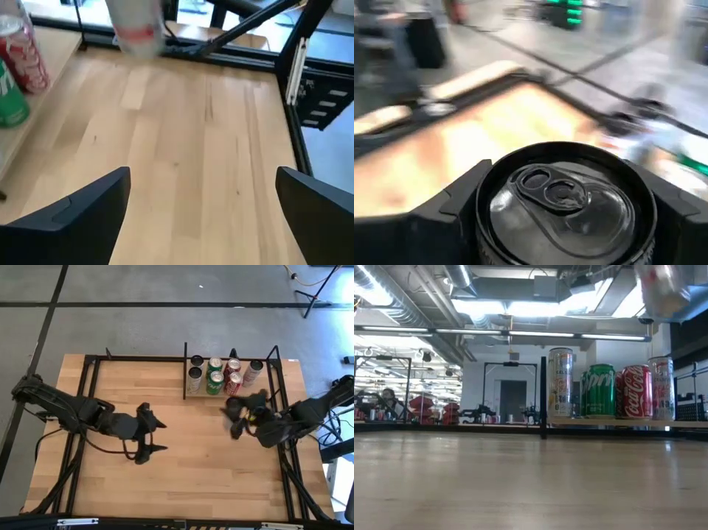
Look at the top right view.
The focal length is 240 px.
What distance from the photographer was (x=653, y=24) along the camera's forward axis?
3397mm

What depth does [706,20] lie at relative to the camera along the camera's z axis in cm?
270.9

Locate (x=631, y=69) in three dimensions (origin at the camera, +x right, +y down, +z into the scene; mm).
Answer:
(1087, -680, 2572)

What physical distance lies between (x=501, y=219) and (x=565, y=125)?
59.2 centimetres

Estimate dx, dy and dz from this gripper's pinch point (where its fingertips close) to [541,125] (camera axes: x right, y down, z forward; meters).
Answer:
(0.017, -0.036, 0.561)

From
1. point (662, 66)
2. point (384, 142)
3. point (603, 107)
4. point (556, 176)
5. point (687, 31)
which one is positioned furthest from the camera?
point (687, 31)

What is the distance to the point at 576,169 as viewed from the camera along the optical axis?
0.323ft

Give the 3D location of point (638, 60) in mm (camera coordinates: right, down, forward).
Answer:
(1231, -832, 2728)

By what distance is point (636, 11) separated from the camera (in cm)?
362.5

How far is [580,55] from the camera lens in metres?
2.913

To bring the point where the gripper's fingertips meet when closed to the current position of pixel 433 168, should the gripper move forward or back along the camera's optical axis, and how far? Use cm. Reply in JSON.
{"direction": "forward", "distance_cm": 47.9}

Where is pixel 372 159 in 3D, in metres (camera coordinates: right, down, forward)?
(-0.415, 0.073, 0.635)

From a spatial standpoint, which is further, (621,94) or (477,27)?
(477,27)

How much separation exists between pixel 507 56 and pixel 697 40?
2333mm

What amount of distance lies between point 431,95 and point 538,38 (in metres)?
3.098

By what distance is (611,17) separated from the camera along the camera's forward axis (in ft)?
11.593

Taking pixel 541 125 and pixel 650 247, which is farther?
pixel 541 125

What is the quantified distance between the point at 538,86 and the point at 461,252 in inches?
31.17

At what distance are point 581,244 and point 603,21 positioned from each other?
4.105 m

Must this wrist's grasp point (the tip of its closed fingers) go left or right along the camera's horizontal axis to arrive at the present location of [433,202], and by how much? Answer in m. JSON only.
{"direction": "left", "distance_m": 0.041}

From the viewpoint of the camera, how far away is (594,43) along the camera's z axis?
10.465 feet

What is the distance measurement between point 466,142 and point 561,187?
59.1 cm

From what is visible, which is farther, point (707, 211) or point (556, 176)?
point (556, 176)

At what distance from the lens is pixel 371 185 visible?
0.565 metres

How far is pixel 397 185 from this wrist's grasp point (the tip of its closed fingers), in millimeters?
560

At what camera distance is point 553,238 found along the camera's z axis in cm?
7.2

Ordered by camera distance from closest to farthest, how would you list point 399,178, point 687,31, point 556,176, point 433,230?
point 433,230 → point 556,176 → point 399,178 → point 687,31
